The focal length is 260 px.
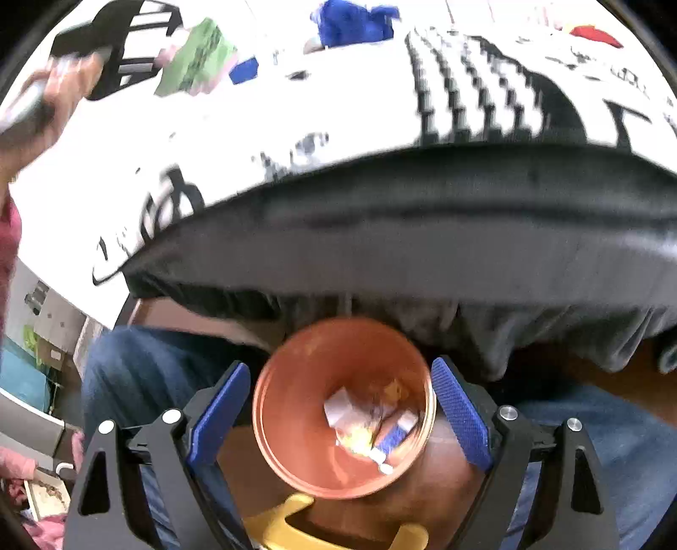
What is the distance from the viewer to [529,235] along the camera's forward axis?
0.122 m

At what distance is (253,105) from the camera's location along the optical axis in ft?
0.531

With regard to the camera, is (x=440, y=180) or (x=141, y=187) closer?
(x=440, y=180)

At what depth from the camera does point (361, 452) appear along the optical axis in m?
0.437

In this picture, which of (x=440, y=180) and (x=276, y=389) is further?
(x=276, y=389)

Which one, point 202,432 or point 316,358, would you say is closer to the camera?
point 202,432

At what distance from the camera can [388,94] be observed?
11.5cm

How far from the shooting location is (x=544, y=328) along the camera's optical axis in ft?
0.646

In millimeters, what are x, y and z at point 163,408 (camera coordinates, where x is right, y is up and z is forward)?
(-207, -133, 230)

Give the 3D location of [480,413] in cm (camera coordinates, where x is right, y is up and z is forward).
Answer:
(4.7, -4.0, 7.2)

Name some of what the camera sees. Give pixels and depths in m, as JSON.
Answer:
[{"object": "orange bin", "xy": [296, 423], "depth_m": 0.394}]

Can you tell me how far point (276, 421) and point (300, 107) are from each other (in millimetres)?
381

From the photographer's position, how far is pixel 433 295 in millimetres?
209

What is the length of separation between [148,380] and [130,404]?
0.046 metres

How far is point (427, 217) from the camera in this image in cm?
13.9

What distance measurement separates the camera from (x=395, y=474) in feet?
0.747

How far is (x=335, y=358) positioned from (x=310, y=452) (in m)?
0.170

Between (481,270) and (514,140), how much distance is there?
95 mm
